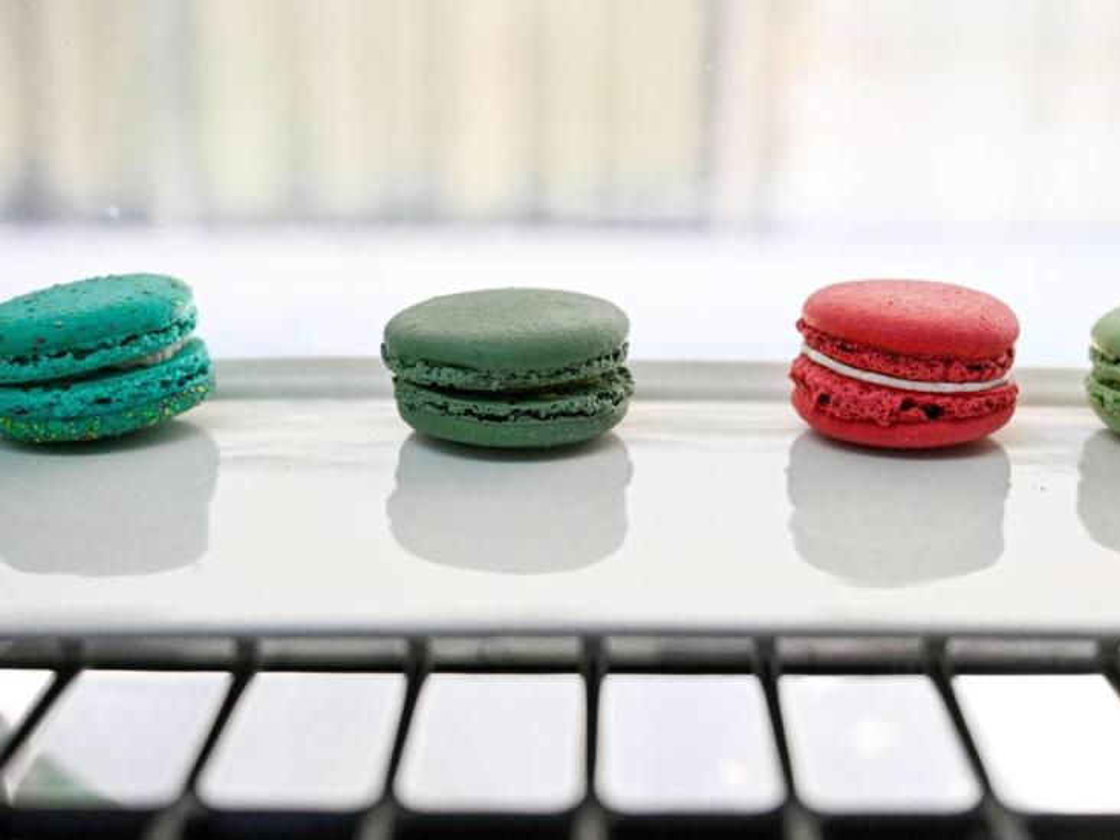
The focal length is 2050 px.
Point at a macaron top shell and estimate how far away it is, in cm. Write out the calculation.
Position in the image: (505, 338)
Edge pixels: (383, 345), (628, 329)
Apparent size = √((628 − 383)² + (345 − 329)²) = 246 px
True size ≈ 4.6 cm
Distance = focal length × true size / apparent size = 2050 × 4.6 / 246 = 38.3 cm
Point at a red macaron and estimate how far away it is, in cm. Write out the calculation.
Position in the image: (906, 363)
Edge pixels: (790, 366), (1013, 363)
Apparent size = √((1013 − 790)² + (366 − 363)²) = 223 px
True size ≈ 4.2 cm
Distance = focal length × true size / apparent size = 2050 × 4.2 / 223 = 38.6 cm
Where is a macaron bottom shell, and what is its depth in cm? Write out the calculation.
Position in the image: (516, 412)
Edge pixels: (403, 418), (626, 409)
Apparent size = √((626 − 403)² + (418 − 409)²) = 223 px
True size ≈ 4.2 cm
Distance = focal length × true size / apparent size = 2050 × 4.2 / 223 = 38.6 cm
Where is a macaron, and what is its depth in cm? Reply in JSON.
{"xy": [86, 360], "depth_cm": 37.9}
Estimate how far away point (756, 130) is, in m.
0.475
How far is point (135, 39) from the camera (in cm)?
46.7
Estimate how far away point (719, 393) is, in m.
0.419
